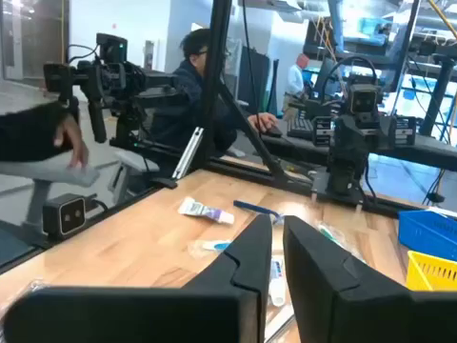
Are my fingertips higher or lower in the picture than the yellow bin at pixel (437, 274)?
The fingertips are higher in the picture.
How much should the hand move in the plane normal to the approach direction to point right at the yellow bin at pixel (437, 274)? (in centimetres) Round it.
You'd move 25 cm to the right and 24 cm down.
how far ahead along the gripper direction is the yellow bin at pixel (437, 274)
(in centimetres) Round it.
27 cm along the approach axis.
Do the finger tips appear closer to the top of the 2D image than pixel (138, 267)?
Yes.
